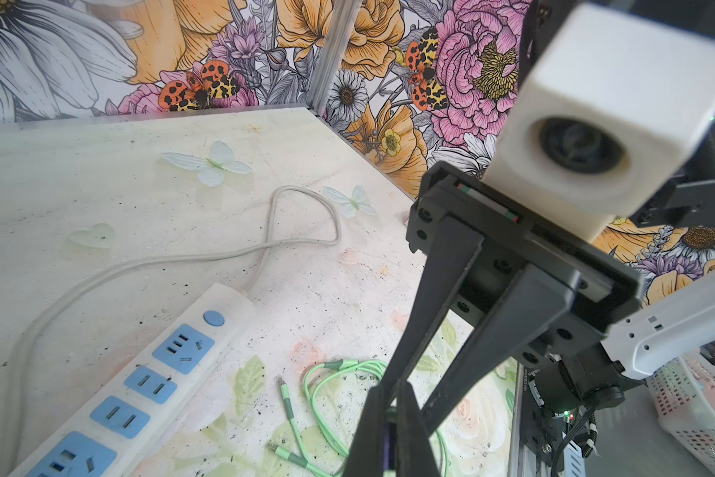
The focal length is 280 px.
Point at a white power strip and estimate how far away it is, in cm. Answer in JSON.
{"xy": [79, 466], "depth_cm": 18.3}
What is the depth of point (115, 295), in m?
0.28
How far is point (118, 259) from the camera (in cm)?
29.6
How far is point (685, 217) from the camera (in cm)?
17.2
